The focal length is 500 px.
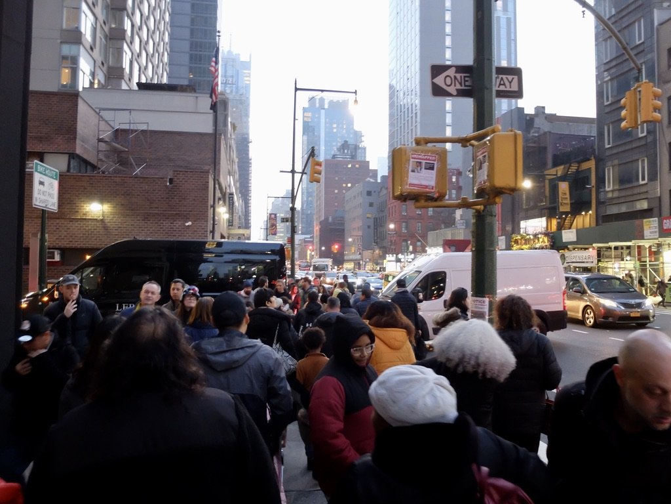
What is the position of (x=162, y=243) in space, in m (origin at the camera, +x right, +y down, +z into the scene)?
(-4.47, -0.23, 13.04)

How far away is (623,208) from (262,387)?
40.8 meters

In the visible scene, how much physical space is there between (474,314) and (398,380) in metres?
3.50

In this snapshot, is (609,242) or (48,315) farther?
(609,242)

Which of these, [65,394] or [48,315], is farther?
[48,315]

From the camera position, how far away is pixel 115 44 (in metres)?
40.2

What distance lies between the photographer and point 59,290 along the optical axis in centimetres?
631

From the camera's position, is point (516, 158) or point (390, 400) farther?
point (516, 158)

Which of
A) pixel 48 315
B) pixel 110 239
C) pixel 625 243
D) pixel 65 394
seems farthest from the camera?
pixel 625 243

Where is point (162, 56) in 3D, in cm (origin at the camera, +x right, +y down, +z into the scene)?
(-2067, -2341, 6031)

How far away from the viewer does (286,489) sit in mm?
4938

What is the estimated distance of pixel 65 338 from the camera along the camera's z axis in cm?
561

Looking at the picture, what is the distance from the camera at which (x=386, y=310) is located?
456 cm

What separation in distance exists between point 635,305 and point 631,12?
29299 millimetres

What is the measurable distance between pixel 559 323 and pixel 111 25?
40.6 m

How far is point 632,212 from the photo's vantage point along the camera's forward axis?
3688cm

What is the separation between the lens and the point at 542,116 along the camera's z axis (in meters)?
55.8

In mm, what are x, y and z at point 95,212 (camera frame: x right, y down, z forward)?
(-10479, -1701, 21984)

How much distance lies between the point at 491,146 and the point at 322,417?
3.03 metres

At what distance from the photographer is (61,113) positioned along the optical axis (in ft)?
74.7

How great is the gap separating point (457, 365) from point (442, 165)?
2743mm

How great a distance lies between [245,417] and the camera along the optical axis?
77.6 inches

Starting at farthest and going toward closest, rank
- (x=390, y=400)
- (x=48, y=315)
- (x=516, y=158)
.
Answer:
(x=48, y=315) → (x=516, y=158) → (x=390, y=400)
